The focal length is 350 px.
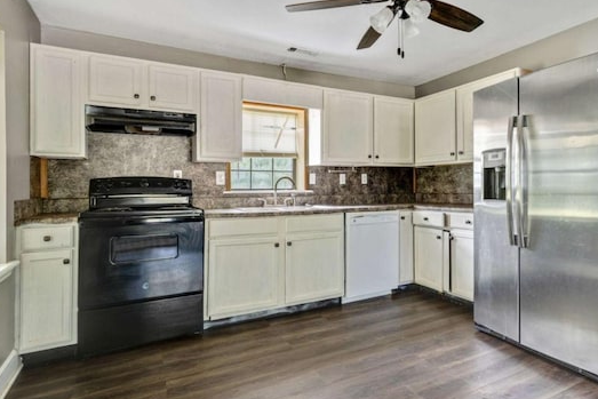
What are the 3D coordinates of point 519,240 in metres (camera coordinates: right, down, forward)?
(1.48, 0.27, 2.33)

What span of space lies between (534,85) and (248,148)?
8.16ft

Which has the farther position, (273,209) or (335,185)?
(335,185)

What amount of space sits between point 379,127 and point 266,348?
2.57 meters

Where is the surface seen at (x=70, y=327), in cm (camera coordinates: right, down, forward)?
(-151, 84, 243)

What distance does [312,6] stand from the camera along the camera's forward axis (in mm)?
1972

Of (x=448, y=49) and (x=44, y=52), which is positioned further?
(x=448, y=49)

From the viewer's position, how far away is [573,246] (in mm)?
2065

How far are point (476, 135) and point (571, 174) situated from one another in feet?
2.65

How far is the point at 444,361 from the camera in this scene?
2279 mm

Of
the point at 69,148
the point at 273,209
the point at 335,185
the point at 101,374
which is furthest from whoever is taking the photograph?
the point at 335,185

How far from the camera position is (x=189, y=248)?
273cm

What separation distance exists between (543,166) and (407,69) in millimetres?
2150

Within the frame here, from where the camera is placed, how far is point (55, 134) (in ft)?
8.73

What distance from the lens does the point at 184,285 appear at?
8.96 feet

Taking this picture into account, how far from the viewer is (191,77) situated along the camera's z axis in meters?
3.04

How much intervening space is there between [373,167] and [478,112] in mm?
1694

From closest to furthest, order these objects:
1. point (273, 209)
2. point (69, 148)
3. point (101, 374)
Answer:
point (101, 374) < point (69, 148) < point (273, 209)

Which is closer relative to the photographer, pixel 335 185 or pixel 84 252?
pixel 84 252

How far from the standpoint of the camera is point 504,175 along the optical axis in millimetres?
2574

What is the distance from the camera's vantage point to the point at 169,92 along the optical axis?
297 centimetres

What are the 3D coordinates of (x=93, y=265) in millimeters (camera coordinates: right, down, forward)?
(-1385, 445, 2467)

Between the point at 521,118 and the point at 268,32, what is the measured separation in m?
2.07
